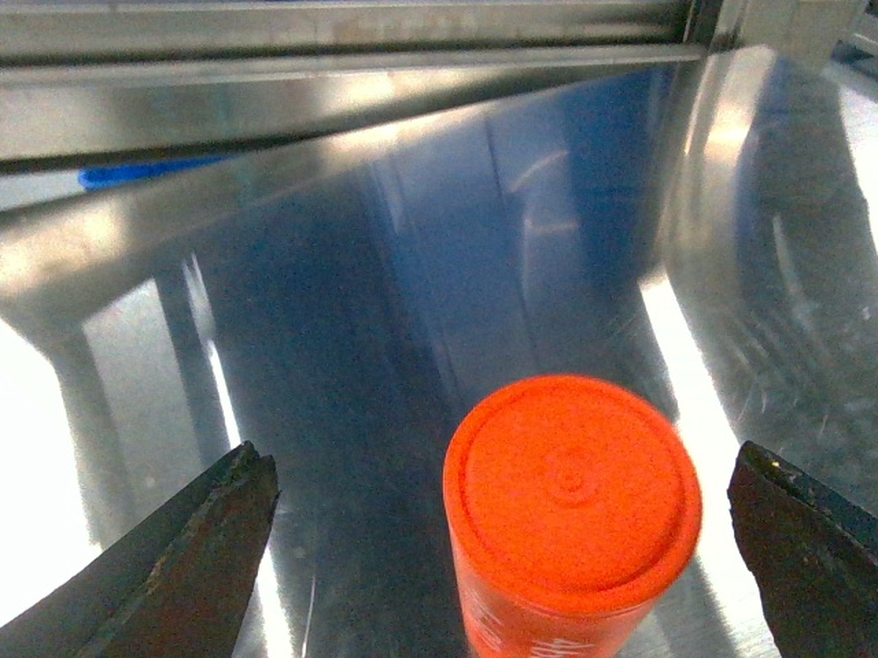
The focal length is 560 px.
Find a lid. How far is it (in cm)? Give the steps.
Position in the image: (574, 496)
Edges: (445, 494), (698, 494)
Size in pixels = 698 − 445 = 253 px
Actual size ≈ 4.4 cm
Distance from the camera = focal length × actual size ÷ size in pixels = 560 × 4.4 ÷ 253 = 9.7 cm
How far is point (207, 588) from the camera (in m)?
0.078
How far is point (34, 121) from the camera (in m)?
0.329
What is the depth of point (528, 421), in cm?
10.5
